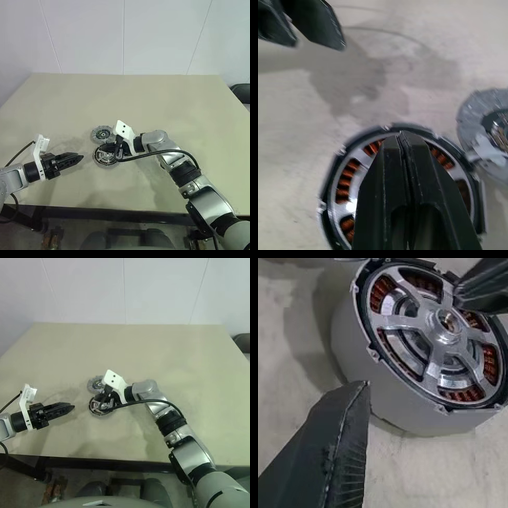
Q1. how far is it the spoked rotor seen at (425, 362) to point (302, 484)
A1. Approximately 11.2 cm.

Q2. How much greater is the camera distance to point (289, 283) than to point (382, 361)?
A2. Approximately 2.6 cm.

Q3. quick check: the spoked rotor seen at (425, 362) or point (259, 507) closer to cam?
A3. Point (259, 507).

